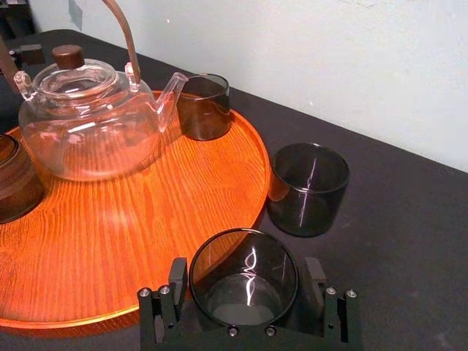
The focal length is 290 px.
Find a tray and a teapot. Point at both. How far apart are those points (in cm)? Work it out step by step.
Tray: pixel (98, 241), depth ~ 25.4 cm
Teapot: pixel (93, 120), depth ~ 27.4 cm
Gap in the image plane ~ 11.3 cm
Depth gap = 27.4 - 25.4 = 2.0 cm
Distance = sqrt(gap in the image plane**2 + depth gap**2) = sqrt(11.3**2 + 2.0**2) = 11.5 cm
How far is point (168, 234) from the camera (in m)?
0.259
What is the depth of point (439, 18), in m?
0.275
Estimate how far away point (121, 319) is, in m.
0.195
